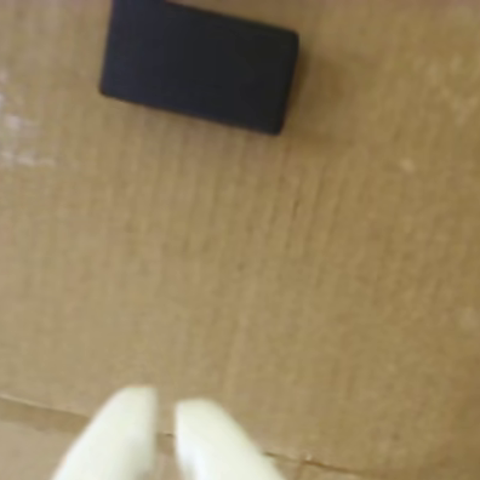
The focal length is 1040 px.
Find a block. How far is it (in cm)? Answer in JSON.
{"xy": [199, 63], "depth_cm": 19.2}
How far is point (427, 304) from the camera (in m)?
0.218
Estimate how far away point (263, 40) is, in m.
0.192
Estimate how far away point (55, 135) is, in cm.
20.9
